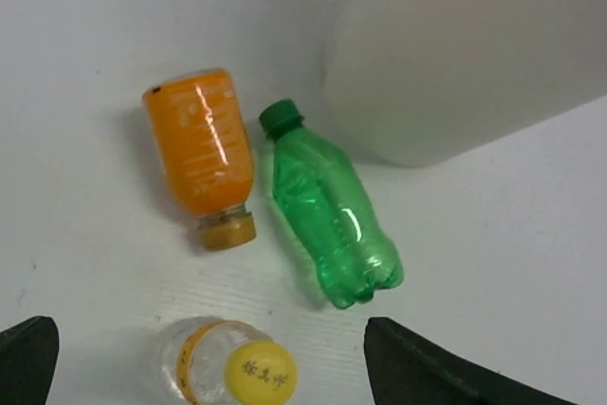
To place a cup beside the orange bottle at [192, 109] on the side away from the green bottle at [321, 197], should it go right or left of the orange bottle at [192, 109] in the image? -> Left
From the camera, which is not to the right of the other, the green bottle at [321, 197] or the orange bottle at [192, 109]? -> The orange bottle
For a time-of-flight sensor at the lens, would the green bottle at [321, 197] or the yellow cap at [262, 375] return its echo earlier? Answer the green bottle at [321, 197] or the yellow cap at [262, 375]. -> The yellow cap
